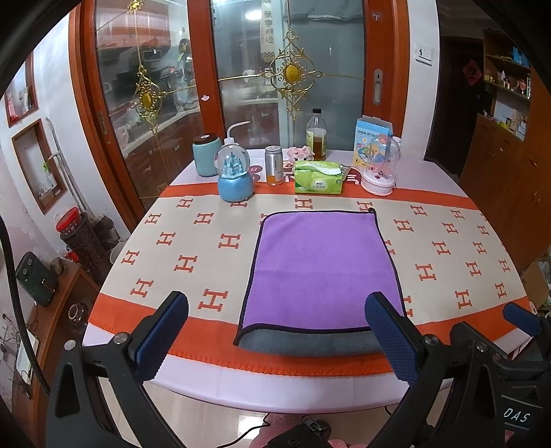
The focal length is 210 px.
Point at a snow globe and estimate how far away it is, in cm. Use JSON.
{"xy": [235, 172], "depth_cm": 54.3}
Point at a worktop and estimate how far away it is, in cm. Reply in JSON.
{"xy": [193, 248], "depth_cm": 45.9}
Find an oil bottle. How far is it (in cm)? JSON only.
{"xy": [316, 136], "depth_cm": 68.1}
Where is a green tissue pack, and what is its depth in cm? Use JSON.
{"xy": [318, 177], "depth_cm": 55.1}
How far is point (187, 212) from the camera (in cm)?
56.0
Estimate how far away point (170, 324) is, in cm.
8.8
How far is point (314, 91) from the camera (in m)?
0.714
